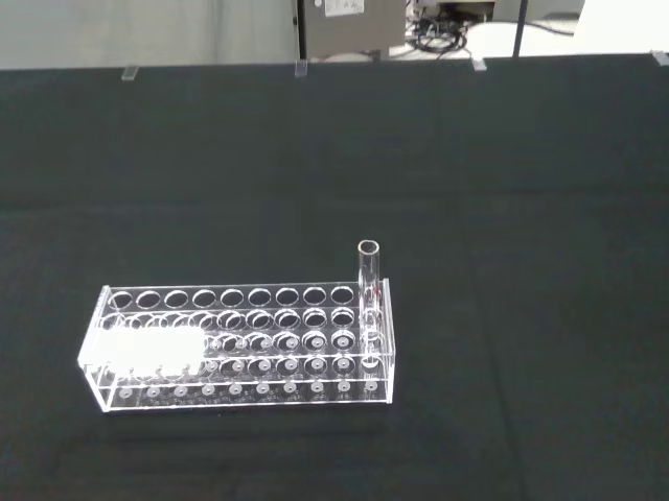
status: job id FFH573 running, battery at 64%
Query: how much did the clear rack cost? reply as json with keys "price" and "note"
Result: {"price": null, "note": "can't tell the price from a photo"}
Query: Pick the nearer of the spot at (266,193) and the rack at (245,344).
Result: rack at (245,344)
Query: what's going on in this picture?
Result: a clear plastic rack with rows of round holes sits on a black cloth, with some cables and equipment visible in the background.
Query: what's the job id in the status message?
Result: FFH573
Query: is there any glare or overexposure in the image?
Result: yes, a bright white glare on the left
